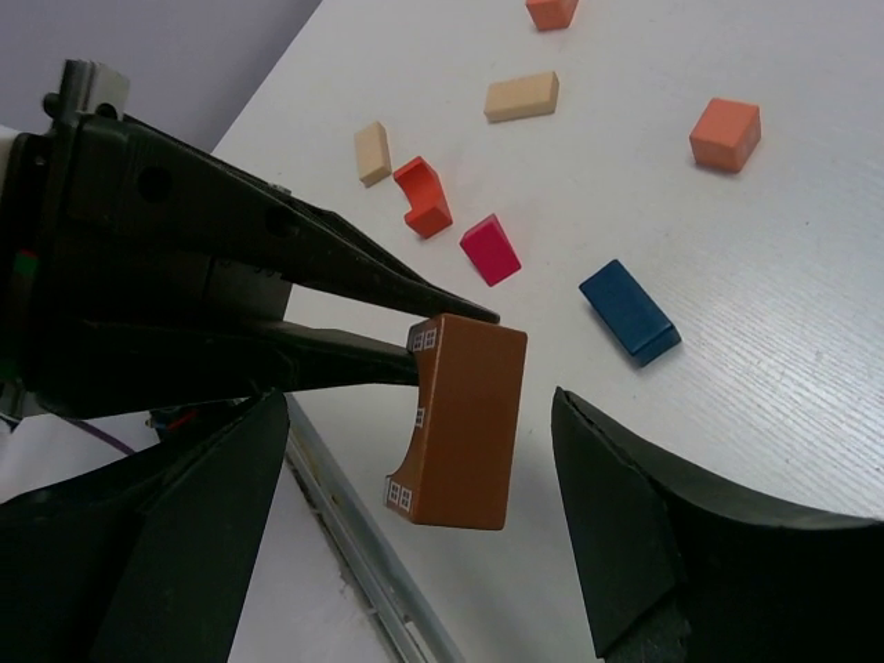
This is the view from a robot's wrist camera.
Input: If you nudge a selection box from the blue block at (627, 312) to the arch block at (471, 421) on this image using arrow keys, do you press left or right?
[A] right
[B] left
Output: [B] left
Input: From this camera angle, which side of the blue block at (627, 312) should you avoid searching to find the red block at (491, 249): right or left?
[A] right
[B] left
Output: [A] right
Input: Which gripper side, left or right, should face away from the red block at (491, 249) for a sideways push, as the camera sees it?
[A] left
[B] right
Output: [A] left
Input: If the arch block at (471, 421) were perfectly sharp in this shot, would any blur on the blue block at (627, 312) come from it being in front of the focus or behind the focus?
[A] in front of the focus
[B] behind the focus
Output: [B] behind the focus
